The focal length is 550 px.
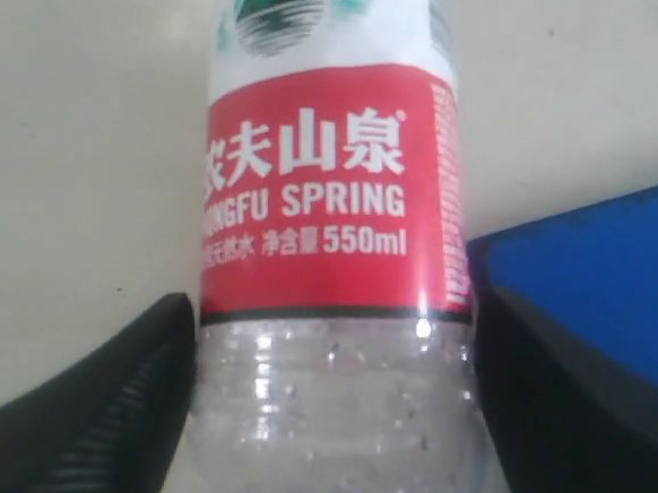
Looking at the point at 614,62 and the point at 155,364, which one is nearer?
the point at 155,364

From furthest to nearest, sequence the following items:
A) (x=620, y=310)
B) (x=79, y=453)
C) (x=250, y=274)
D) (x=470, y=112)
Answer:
(x=470, y=112) → (x=620, y=310) → (x=250, y=274) → (x=79, y=453)

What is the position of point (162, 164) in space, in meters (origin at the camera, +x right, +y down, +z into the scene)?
(-0.055, -0.027, 0.184)

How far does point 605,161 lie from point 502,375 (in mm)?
121

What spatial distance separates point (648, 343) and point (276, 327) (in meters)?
0.119

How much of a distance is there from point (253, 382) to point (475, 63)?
0.491 ft

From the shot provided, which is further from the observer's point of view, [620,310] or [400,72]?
[620,310]

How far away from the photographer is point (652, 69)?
0.201 meters

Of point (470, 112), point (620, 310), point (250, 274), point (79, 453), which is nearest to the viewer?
point (79, 453)

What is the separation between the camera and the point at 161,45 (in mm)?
196

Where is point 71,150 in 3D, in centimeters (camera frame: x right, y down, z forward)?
(-8.4, -3.1, 18.4)

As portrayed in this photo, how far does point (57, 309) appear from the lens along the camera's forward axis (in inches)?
6.70

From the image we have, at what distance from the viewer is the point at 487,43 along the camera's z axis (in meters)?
0.202

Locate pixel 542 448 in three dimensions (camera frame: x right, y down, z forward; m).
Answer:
(0.033, 0.031, 0.087)

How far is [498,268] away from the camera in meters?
0.165

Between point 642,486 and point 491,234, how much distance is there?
121mm

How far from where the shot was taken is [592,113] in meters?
0.195

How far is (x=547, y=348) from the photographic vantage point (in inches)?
3.74

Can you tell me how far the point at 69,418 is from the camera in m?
0.076

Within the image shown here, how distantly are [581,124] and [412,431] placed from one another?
0.466 feet

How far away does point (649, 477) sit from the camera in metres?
0.061

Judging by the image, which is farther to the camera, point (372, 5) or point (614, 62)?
point (614, 62)

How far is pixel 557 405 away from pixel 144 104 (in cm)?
16.1
